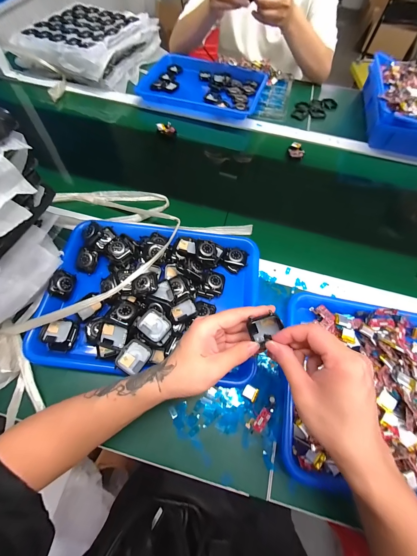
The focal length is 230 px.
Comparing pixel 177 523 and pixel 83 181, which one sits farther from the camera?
pixel 83 181

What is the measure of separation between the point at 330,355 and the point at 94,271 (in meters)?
0.375

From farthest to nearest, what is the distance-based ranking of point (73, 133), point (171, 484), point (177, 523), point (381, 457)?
point (73, 133) → point (171, 484) → point (177, 523) → point (381, 457)

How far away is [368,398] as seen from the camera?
19.0 cm

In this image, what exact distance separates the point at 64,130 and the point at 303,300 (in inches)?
49.04

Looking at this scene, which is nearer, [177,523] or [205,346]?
[205,346]

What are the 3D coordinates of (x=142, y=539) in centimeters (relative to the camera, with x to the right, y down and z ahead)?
(-9.3, 37.2, 32.9)

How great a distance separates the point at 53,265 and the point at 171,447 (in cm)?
31.2

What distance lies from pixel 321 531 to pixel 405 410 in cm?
95.6

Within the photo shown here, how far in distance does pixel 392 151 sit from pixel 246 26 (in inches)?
24.38

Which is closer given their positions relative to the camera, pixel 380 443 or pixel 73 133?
pixel 380 443

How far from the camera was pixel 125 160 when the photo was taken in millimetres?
1453

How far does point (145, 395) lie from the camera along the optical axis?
0.812 feet

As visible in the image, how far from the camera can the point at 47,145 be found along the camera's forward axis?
84.7cm

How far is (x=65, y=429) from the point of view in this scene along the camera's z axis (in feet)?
0.834

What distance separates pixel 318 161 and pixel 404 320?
56.7 cm

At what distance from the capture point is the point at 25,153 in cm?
28.6

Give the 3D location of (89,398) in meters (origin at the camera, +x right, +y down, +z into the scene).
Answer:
(-0.135, 0.136, 0.262)

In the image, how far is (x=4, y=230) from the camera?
0.247 m

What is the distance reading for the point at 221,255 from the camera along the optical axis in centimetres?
40.6

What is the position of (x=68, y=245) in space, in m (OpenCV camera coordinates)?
(-0.242, -0.055, 0.400)

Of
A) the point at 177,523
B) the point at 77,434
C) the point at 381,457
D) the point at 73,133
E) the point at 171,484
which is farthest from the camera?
the point at 73,133

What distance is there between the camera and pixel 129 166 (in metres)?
1.509
